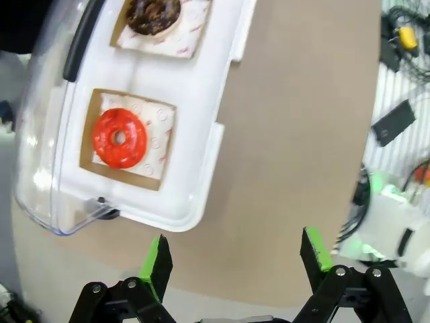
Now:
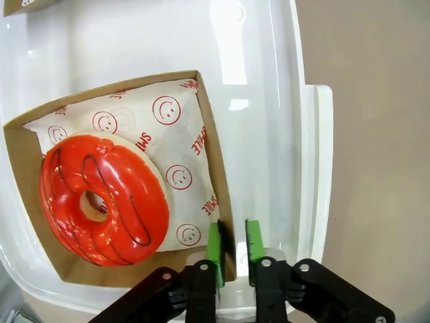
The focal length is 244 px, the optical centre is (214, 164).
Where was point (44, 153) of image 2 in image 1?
[103, 111]
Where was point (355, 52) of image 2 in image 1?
[250, 118]
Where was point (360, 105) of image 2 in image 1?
[244, 142]
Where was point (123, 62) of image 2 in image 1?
[152, 91]
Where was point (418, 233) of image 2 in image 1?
[278, 233]
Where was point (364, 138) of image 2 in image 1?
[242, 158]
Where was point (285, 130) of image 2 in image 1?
[202, 139]
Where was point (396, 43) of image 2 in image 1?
[278, 118]
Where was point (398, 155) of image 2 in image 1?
[263, 174]
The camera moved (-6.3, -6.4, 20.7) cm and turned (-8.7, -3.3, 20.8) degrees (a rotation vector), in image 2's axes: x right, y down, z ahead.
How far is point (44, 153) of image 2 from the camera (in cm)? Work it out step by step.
Same point in image 1: (103, 111)
Lens distortion: too large to triangulate
Depth ≈ 14.7 cm
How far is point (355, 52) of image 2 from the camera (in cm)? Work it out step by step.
Same point in image 1: (250, 118)
Lens distortion: too large to triangulate
Depth ≈ 13.8 cm
